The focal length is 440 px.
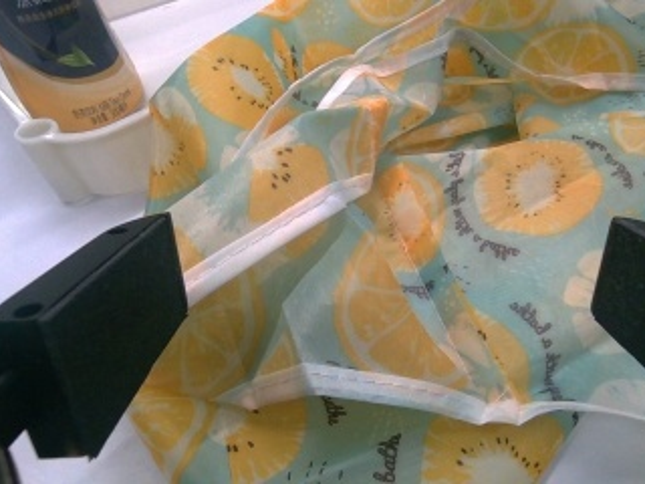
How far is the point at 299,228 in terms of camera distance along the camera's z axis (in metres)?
0.121

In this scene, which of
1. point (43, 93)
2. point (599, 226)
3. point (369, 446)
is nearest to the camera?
point (369, 446)

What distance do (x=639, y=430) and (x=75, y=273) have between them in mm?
162

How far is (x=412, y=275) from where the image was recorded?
0.459 ft

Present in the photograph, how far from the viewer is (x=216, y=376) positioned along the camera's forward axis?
0.127 m

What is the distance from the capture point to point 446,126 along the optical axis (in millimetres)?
209

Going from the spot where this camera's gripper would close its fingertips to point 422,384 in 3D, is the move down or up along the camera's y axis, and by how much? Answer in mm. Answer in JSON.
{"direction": "down", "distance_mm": 37}

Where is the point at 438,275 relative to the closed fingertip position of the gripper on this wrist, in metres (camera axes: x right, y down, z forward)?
(0.020, 0.009, 0.035)

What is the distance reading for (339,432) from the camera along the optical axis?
11.9cm

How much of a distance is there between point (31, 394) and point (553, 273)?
14.0 cm

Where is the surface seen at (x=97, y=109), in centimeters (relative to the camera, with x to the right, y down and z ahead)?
(-11.9, -7.1, 24.3)

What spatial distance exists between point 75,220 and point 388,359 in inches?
6.65

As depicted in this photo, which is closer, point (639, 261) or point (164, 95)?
point (639, 261)

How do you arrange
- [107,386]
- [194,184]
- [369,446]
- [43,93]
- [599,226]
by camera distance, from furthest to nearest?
[43,93] → [194,184] → [599,226] → [369,446] → [107,386]

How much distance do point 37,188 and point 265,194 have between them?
16.6 cm

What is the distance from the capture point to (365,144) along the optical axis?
0.504 ft

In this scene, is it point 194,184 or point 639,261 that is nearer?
point 639,261

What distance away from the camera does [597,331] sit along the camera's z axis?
0.131 m

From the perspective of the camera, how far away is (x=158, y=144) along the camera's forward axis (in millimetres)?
185

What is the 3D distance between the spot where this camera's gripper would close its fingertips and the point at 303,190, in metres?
0.034

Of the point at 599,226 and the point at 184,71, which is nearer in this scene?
the point at 599,226

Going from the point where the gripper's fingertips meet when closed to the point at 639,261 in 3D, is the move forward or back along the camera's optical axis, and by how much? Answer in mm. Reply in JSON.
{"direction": "back", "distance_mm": 31}

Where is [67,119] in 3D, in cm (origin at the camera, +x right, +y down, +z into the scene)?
(-13.3, -6.4, 24.0)

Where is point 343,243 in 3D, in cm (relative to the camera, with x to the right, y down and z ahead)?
(0.6, 0.0, 12.8)

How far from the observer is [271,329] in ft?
0.409

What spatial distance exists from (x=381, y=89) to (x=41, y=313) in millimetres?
148

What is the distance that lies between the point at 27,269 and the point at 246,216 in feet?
0.424
